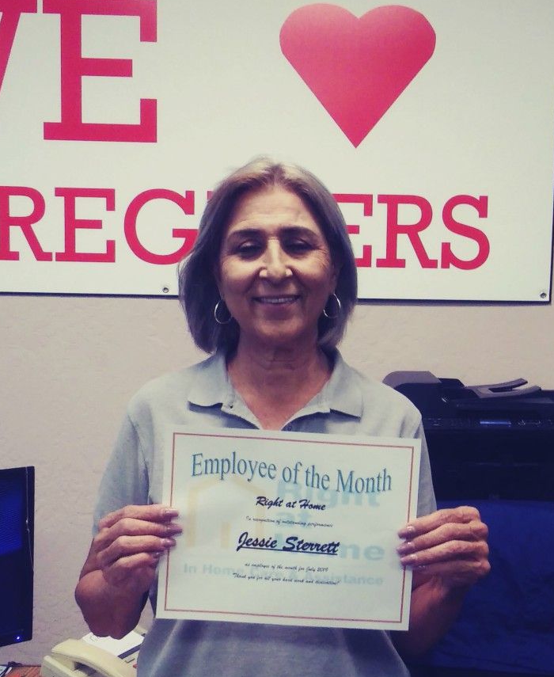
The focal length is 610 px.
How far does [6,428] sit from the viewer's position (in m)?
1.66

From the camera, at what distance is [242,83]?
1.58 meters

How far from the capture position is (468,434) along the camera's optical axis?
135 centimetres

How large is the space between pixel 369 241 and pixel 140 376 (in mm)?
714

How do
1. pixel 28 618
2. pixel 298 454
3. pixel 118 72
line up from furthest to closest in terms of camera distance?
1. pixel 118 72
2. pixel 28 618
3. pixel 298 454

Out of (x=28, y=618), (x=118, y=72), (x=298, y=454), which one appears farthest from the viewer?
(x=118, y=72)

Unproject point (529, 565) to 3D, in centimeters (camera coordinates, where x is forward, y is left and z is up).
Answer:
(103, -42, -38)

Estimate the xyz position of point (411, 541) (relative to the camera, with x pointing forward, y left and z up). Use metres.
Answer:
(0.82, -0.18, -0.27)

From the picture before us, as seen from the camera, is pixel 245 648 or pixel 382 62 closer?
pixel 245 648

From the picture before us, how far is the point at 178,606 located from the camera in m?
0.82

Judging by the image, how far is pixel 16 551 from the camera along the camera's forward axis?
1264 millimetres

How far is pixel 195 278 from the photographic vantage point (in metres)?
1.01

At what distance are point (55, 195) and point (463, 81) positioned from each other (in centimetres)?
111

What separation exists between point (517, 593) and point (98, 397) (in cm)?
112

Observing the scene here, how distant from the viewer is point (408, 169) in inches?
63.3

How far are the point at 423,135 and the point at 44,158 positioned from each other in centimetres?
99

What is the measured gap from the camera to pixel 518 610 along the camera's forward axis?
40.4 inches

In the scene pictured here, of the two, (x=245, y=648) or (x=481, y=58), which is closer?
(x=245, y=648)

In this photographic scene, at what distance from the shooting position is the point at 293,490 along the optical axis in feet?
2.70

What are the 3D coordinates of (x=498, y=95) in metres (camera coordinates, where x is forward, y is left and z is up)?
(1.60, -0.58, 0.64)

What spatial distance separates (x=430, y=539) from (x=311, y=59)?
4.12 ft

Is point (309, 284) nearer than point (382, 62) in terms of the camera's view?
Yes

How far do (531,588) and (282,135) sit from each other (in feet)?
3.86
